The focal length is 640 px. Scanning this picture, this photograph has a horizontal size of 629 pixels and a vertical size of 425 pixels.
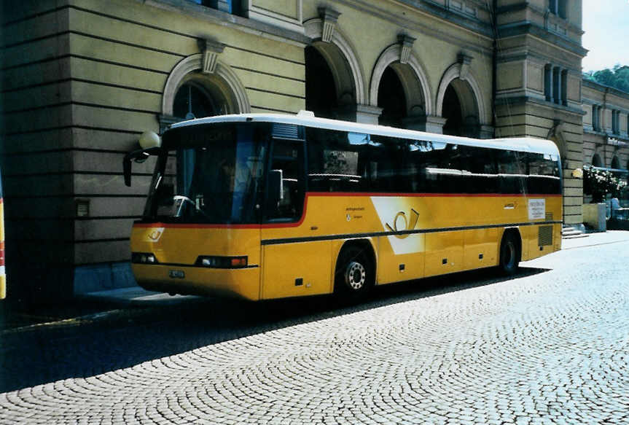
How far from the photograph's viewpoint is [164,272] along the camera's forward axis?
965cm

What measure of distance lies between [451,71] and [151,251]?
1812cm

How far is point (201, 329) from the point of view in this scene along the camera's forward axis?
9.12 m

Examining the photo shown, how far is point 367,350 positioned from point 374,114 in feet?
47.2

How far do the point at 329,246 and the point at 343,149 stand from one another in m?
1.67

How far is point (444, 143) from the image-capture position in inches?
520

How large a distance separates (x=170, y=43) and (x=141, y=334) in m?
8.05

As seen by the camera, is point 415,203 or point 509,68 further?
point 509,68

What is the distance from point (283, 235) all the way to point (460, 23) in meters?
18.2

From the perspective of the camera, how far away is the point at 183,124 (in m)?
10.0

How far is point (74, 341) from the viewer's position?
8.37 m

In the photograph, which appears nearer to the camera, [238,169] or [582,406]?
[582,406]

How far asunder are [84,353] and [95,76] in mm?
7317

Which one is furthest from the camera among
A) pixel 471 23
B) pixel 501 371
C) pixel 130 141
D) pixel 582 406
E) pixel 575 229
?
pixel 575 229

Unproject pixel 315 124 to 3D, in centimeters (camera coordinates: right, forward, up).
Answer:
(1, 1030, 142)

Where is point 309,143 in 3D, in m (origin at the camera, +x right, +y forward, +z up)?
(-0.08, 10.15, 1.10)

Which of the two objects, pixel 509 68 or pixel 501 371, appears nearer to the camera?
pixel 501 371

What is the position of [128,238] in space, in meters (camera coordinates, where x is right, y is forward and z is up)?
(-4.02, 13.87, -0.55)

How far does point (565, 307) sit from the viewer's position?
10.3 metres

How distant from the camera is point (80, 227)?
13.0 m

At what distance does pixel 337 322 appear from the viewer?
9430 millimetres

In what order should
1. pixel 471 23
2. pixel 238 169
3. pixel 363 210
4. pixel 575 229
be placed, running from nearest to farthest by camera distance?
pixel 238 169 < pixel 363 210 < pixel 471 23 < pixel 575 229

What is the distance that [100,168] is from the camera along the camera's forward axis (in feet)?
43.7
